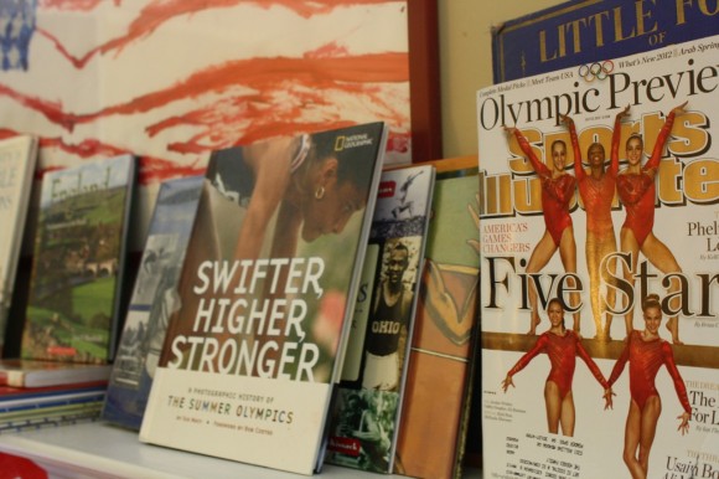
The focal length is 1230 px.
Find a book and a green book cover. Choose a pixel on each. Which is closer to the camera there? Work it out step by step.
Book: pixel (267, 299), depth ≈ 102.2 cm
Green book cover: pixel (78, 262), depth ≈ 129.9 cm
Depths: 102.2 < 129.9
Answer: book
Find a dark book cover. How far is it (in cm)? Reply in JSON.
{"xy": [153, 300], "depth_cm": 117.4}
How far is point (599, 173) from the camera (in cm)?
87.2
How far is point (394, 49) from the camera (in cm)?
110.1
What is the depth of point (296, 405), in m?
0.971
